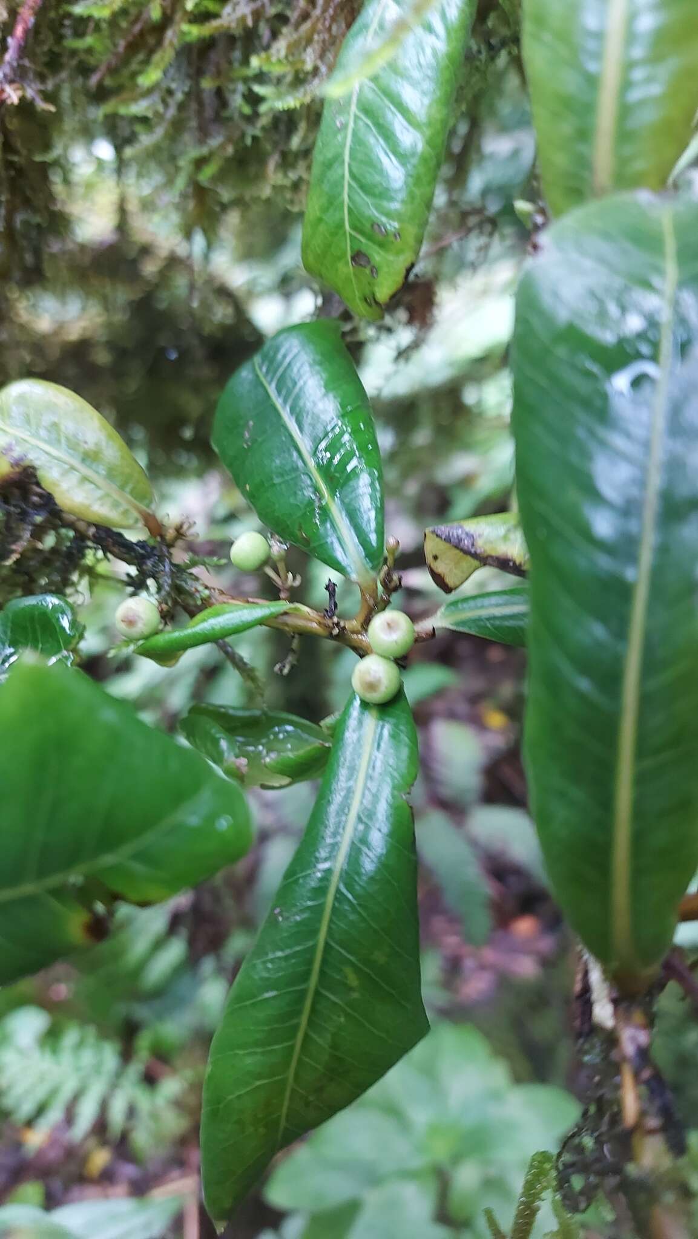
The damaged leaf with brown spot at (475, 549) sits 169 millimetres from the camera.
